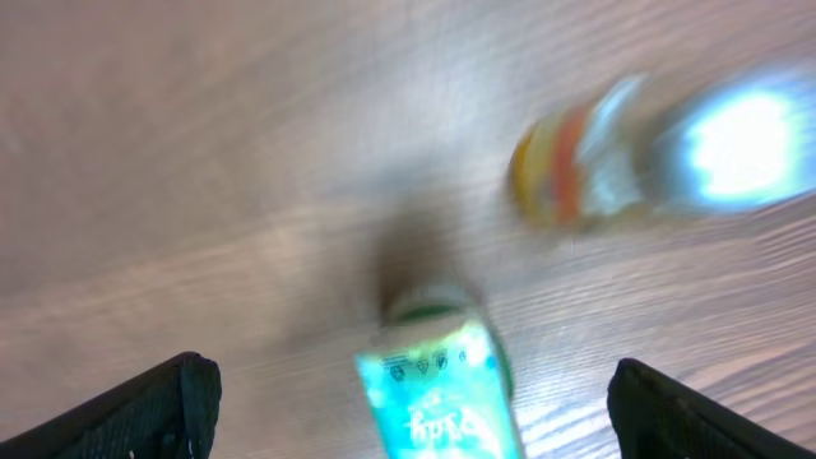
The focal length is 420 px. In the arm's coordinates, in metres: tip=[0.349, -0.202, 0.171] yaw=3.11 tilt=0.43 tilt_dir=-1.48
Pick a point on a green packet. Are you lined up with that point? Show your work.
Green packet: at (435, 375)
Spot straight below the gripper: (421, 274)
Offset right in the image ≈ 0.008 m
Offset up in the image ≈ -0.025 m
Image right, in the arm's axes = (cos(yaw), sin(yaw)) = (cos(3.11), sin(3.11)) = (-1.000, 0.032)
Image up, in the arm's axes = (-sin(yaw), cos(yaw)) = (-0.032, -1.000)
Move = offset right · image right + offset up · image up = 0.008 · (-1.000, 0.032) + (-0.025) · (-0.032, -1.000) = (-0.007, 0.025) m
Goal = tip + move = (0.349, -0.202) + (-0.007, 0.025) = (0.342, -0.177) m
Length of the move = √((-0.007)² + 0.025²) = 0.026 m
Lined up (within 0.02 m)? 0.026 ≥ 0.02, so no
